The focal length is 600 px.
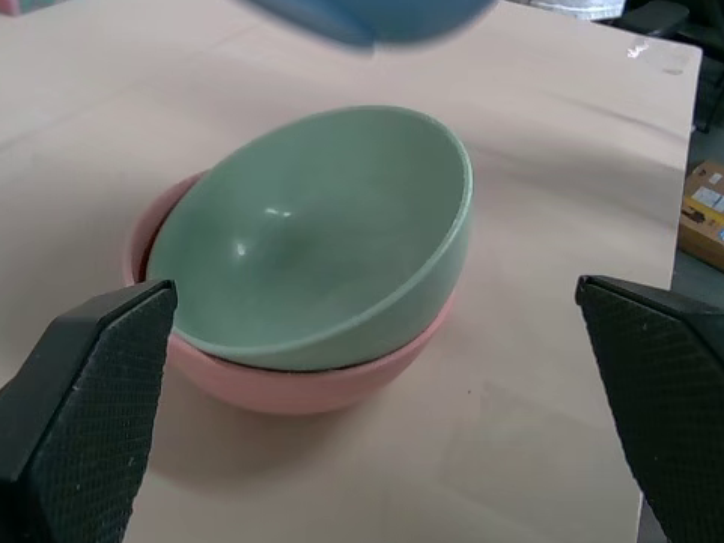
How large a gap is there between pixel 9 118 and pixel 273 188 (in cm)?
24.0

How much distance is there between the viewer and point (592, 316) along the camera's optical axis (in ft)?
0.338

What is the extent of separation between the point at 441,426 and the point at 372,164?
11.7 cm

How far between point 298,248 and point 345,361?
0.104 m

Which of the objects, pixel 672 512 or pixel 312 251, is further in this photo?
pixel 312 251

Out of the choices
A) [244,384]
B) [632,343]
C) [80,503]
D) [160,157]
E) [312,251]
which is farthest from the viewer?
[160,157]

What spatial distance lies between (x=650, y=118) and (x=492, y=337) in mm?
323

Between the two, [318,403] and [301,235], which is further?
[301,235]

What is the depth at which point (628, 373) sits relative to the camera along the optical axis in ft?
0.295

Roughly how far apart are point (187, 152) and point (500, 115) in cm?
24.8

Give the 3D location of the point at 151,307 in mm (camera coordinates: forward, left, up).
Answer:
(89, 32, -6)

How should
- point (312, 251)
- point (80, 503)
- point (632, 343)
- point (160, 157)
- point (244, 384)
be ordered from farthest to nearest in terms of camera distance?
point (160, 157) → point (312, 251) → point (244, 384) → point (632, 343) → point (80, 503)

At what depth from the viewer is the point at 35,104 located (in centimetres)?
40.8

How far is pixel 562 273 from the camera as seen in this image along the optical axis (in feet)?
1.103

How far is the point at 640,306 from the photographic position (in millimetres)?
87

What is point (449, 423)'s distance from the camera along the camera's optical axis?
253mm

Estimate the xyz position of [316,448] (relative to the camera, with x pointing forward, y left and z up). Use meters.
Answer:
(0.236, 0.018, -0.070)

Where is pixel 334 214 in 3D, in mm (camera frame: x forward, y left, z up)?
(282, 13, 27)

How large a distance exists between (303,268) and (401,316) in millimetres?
100

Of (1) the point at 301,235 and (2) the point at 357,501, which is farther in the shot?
(1) the point at 301,235

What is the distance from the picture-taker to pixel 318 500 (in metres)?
0.221

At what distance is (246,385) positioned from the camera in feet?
0.624

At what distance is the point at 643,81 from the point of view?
0.565 m
